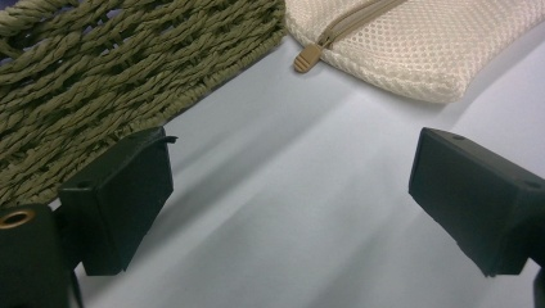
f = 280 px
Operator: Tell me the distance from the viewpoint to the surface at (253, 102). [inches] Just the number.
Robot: 5.9
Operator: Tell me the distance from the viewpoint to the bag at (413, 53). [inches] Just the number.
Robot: 6.2
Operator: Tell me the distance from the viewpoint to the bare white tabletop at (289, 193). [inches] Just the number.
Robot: 4.9
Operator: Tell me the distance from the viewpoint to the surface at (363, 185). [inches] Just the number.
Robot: 4.8
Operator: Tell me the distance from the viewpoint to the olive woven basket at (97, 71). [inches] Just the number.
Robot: 4.2
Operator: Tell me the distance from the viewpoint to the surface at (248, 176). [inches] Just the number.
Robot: 5.1
